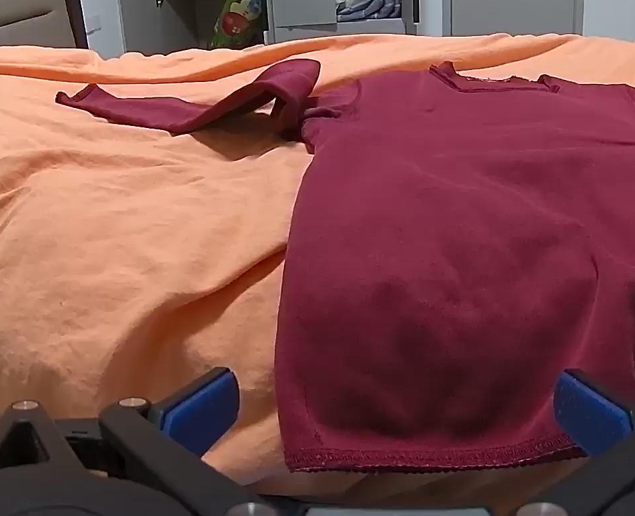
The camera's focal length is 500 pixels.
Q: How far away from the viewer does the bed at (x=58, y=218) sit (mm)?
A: It's roughly 290 millimetres from the lens.
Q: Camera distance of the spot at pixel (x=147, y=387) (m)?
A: Maybe 0.247 metres.
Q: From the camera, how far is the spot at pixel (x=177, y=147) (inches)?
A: 17.6 inches or so.
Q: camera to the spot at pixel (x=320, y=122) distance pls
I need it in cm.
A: 43.6 centimetres.
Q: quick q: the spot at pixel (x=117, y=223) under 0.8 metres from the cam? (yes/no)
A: yes
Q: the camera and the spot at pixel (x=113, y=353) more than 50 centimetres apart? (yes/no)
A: no
